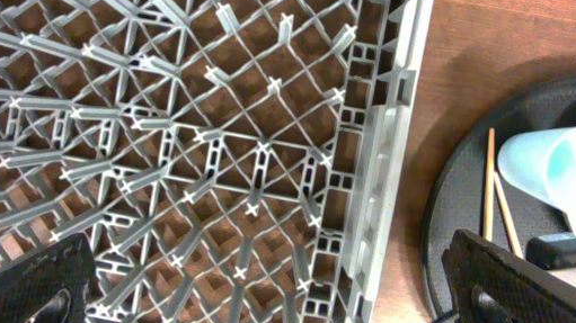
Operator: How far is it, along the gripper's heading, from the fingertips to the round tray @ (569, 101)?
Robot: 27.7 cm forward.
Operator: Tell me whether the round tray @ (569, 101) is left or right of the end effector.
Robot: For the round tray @ (569, 101), it's right.
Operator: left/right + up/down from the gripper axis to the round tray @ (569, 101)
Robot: You'd move 30.6 cm right and 7.3 cm down.
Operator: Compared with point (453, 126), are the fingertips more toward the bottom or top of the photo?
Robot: The fingertips are closer to the bottom edge than point (453, 126).
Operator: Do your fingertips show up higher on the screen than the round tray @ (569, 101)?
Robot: No.
